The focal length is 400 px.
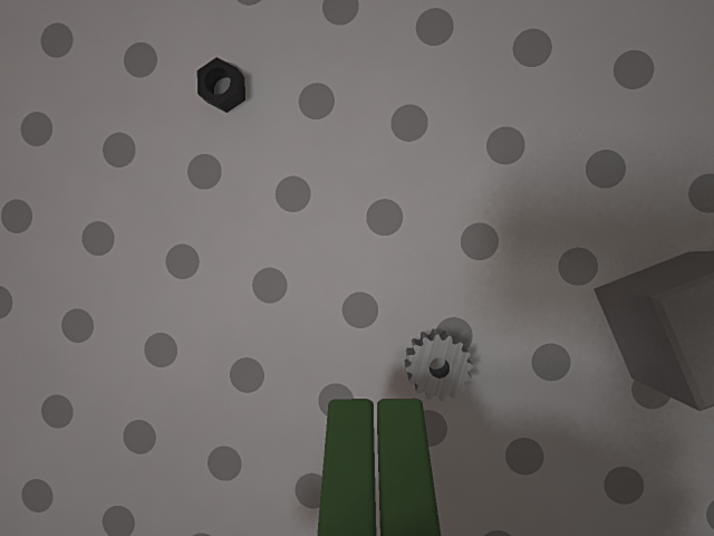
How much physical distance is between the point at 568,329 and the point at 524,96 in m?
0.091

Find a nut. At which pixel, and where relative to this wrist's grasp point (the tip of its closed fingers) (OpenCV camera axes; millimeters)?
(213, 76), offset (-62, -119, 42)

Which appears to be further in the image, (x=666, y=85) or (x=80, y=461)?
(x=80, y=461)

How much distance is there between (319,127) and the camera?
0.529 feet

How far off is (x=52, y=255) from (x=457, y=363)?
0.565 ft

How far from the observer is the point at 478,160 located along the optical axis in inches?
6.15

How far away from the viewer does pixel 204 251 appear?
166 millimetres

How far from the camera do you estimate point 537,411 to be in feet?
0.512

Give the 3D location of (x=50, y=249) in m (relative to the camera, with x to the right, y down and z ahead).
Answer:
(-0.130, -0.008, 0.172)

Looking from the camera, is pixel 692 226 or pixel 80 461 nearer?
pixel 692 226

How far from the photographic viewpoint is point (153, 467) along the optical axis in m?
0.169

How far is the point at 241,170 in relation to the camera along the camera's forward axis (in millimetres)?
164

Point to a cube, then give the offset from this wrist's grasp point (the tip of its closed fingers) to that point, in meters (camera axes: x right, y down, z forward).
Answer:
(667,326), offset (0.085, -0.026, 0.000)

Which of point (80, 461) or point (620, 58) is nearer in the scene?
point (620, 58)

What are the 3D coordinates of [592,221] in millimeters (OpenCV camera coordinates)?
(90, -18, 153)

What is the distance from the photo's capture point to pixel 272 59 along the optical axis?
0.533 ft

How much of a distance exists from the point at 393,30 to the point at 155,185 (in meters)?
0.114

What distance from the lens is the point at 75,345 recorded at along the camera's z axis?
17.1 cm

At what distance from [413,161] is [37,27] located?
0.168 metres

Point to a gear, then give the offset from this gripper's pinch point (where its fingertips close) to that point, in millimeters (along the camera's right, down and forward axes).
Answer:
(442, 375), offset (26, -4, 31)
